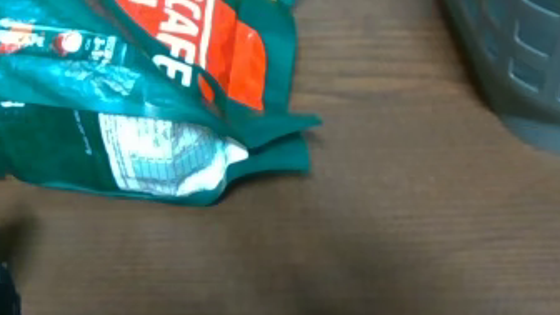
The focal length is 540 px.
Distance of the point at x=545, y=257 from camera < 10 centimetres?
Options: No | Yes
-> No
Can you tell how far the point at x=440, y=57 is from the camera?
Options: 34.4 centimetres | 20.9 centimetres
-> 34.4 centimetres
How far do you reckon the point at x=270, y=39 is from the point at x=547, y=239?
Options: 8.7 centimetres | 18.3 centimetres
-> 18.3 centimetres
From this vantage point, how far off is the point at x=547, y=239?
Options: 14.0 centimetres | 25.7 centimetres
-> 25.7 centimetres
